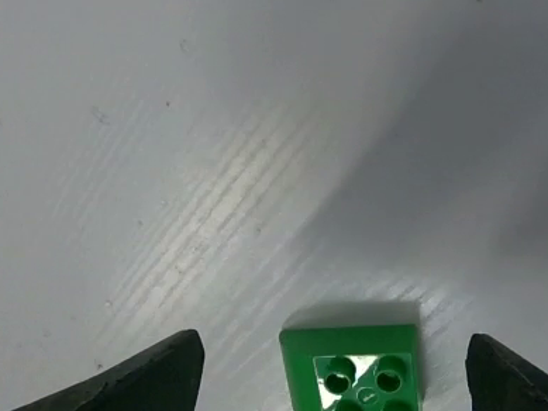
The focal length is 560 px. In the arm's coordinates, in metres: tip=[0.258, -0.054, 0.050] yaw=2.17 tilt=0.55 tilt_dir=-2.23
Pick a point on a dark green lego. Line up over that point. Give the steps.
Dark green lego: pixel (355, 386)
Going straight down, the gripper lands at: (360, 291)
Offset right in the picture ≈ 0.001 m
Offset up in the picture ≈ -0.029 m
Picture right, in the arm's axes = (cos(yaw), sin(yaw)) = (cos(2.17), sin(2.17)) = (-0.564, 0.826)
Picture up, in the arm's axes = (-sin(yaw), cos(yaw)) = (-0.826, -0.564)
Move = offset right × picture right + offset up × picture up = 0.001 × (-0.564, 0.826) + (-0.029) × (-0.826, -0.564) = (0.023, 0.017) m
New position = tip + move = (0.258, -0.054) + (0.023, 0.017) = (0.281, -0.037) m
Distance to move = √(0.023² + 0.017²) = 0.029 m
Already lined up (within 0.02 m)? 0.029 ≥ 0.02, so no
